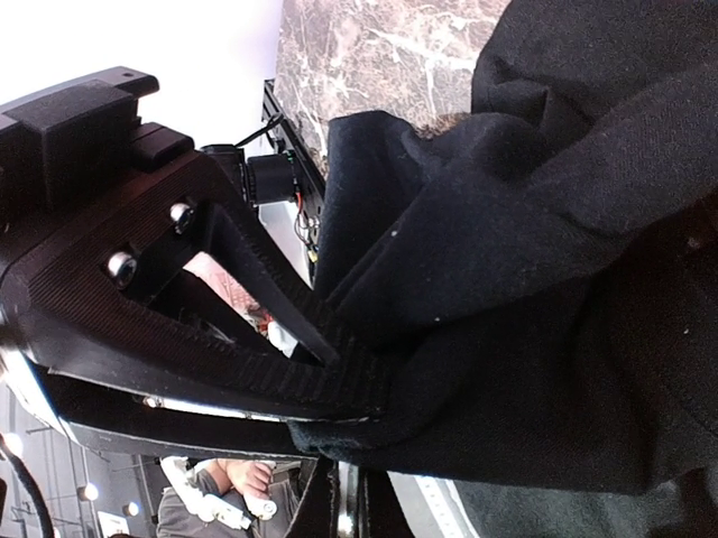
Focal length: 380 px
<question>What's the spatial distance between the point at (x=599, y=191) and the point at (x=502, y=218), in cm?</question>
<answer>2.0 centimetres</answer>
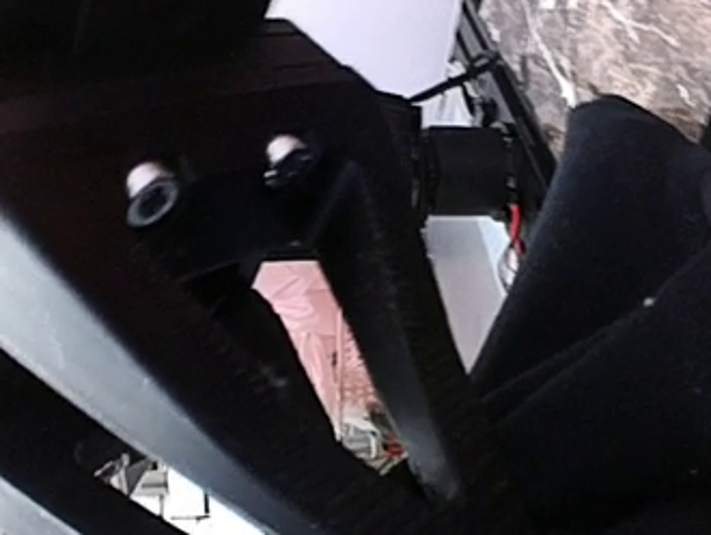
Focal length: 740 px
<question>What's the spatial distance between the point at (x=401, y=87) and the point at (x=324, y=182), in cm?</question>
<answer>64.4 centimetres</answer>
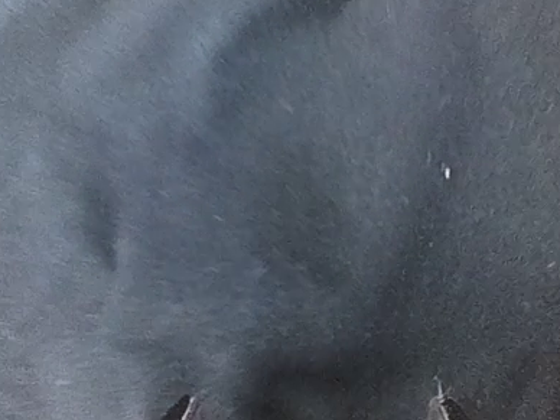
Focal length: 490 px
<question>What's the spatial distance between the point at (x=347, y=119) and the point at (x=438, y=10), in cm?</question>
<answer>4.1 centimetres</answer>
